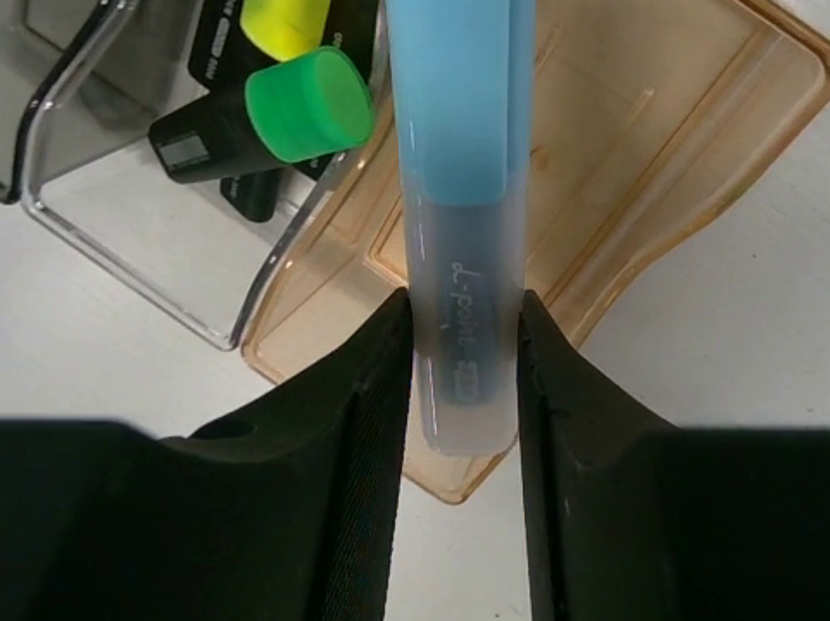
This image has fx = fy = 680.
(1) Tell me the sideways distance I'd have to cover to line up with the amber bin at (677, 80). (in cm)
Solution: Right: 5.7 cm
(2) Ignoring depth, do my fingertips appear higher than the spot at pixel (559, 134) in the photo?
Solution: No
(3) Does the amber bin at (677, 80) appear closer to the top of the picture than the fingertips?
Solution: Yes
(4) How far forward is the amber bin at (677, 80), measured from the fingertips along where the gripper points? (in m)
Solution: About 0.072 m
